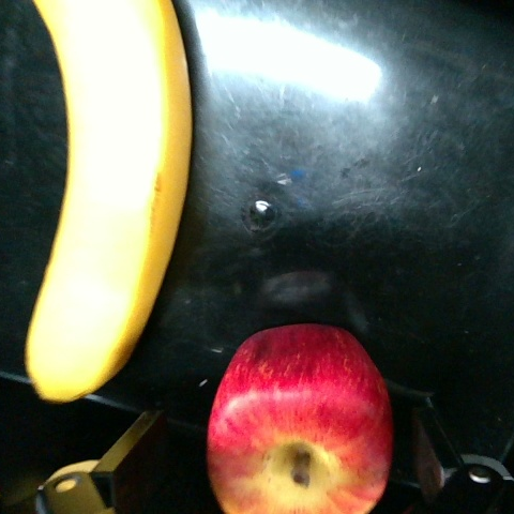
> Toward which side of the frame must the apple @ (301, 425) be moved to get to the banana @ (118, 47)? Say left or right.
left
> In the displayed image, does the banana @ (118, 47) lie down or up relative to the apple @ (301, 425)?
up
